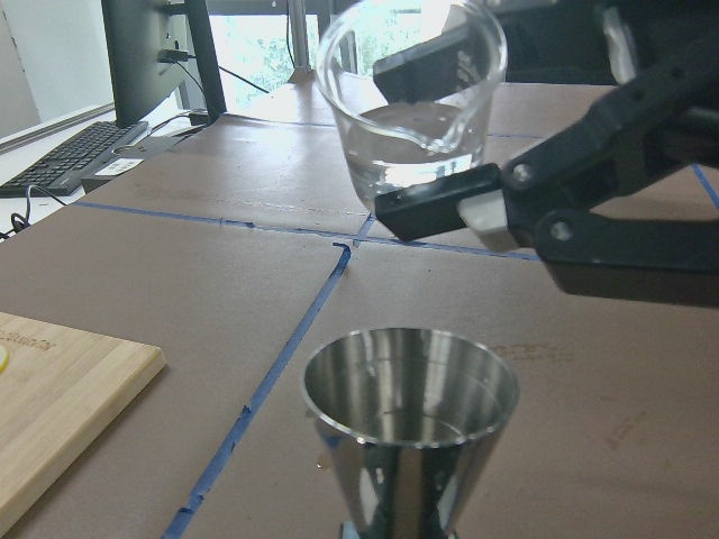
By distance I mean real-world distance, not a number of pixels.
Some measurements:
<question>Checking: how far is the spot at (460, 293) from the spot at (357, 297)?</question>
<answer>Approximately 9.5 centimeters.</answer>
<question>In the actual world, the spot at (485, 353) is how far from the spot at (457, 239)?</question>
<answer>Approximately 38.6 centimeters.</answer>
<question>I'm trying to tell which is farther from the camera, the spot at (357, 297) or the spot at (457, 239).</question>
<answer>The spot at (457, 239).</answer>
